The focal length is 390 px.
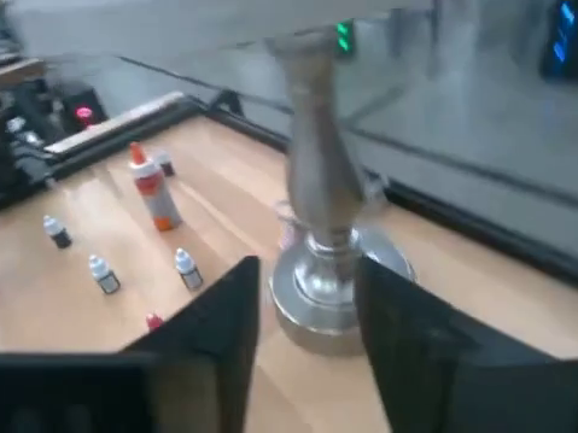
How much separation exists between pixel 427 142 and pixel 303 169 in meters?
2.044

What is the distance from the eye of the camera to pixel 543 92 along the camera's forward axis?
7.700 feet

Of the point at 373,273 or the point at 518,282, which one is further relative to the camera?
the point at 518,282

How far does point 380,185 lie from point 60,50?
15.17 inches

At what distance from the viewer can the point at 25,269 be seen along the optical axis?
0.496 metres

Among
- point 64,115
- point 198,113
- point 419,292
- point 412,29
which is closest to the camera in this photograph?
point 419,292

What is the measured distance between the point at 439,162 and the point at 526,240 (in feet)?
5.715

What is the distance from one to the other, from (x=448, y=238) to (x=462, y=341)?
37.6 centimetres

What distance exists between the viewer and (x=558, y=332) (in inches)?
12.33

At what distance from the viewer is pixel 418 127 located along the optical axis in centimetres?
230.0

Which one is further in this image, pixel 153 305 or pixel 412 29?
pixel 412 29

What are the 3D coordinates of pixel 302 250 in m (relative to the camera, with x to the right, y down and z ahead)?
(0.012, 0.033, 0.383)

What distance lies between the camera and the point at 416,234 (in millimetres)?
422

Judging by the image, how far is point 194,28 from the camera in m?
0.108

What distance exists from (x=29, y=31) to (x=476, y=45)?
11.499 feet

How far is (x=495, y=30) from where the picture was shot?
3.079 metres

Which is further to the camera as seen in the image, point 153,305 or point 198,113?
point 198,113

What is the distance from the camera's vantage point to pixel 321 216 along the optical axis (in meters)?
0.285

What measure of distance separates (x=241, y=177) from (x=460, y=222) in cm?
30.8

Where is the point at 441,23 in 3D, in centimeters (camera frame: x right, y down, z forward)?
(134.9, -171.7, 349.3)

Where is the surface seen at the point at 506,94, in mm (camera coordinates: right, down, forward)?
(1311, -737, 2391)

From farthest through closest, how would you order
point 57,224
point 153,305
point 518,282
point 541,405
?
1. point 57,224
2. point 153,305
3. point 518,282
4. point 541,405

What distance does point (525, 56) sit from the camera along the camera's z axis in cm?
263.4
